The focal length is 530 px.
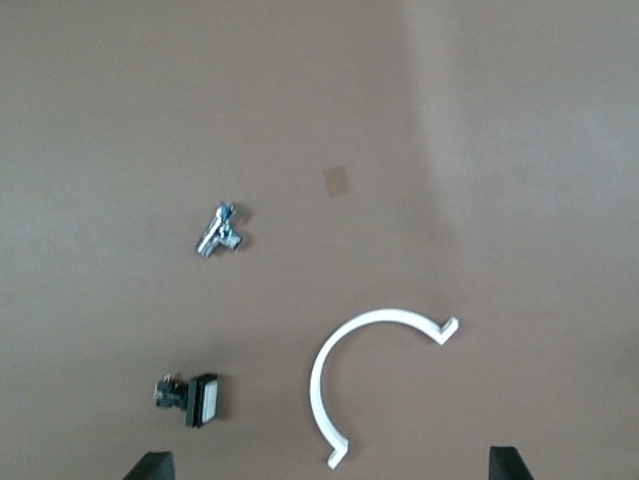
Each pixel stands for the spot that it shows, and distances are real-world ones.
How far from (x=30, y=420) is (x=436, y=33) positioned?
0.606 metres

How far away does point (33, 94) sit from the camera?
0.608m

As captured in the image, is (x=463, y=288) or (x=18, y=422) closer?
(x=463, y=288)

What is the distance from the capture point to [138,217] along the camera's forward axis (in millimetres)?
592

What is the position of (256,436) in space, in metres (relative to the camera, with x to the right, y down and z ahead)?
(-0.068, 0.212, 0.574)

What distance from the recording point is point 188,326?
0.585 meters

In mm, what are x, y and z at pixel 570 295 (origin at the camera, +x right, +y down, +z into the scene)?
(262, 57, 531)

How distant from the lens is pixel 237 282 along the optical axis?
22.75 inches

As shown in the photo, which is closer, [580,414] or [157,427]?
[580,414]

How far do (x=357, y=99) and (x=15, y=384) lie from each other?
0.486 m

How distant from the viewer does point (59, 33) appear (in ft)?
1.983

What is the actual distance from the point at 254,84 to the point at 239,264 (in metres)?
0.191

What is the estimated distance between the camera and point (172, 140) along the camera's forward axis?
1.928 ft

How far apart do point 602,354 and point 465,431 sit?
165mm

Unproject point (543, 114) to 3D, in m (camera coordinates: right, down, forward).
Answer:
(0.232, -0.130, 0.537)

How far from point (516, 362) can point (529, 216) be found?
0.153 metres

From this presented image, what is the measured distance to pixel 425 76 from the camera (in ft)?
1.813

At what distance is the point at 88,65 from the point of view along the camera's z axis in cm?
60.0

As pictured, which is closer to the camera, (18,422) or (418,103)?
(418,103)

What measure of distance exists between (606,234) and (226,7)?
0.465 metres

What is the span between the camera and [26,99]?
60.9 centimetres
